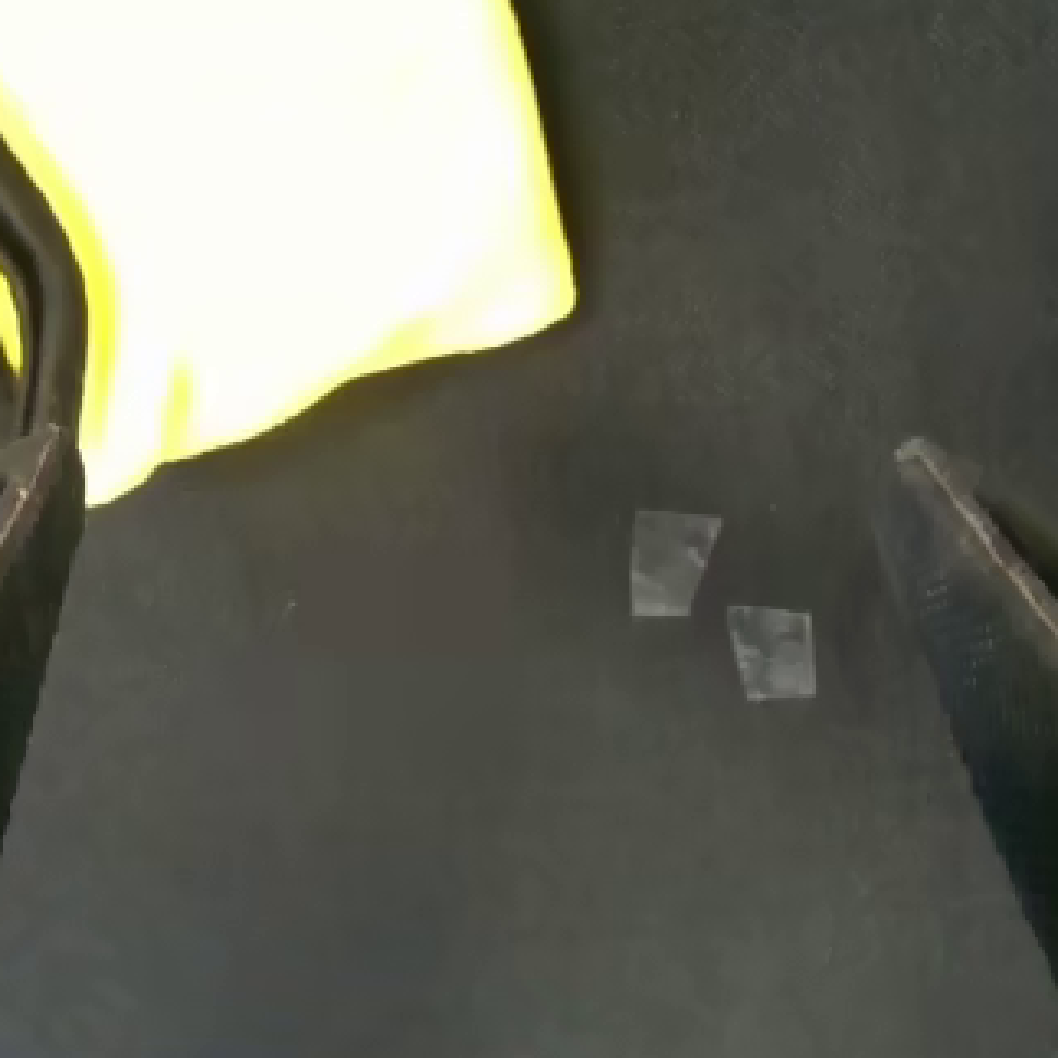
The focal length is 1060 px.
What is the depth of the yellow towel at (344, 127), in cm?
21.2
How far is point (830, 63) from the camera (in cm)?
23.4
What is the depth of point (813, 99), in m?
0.236
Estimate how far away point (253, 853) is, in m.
0.311
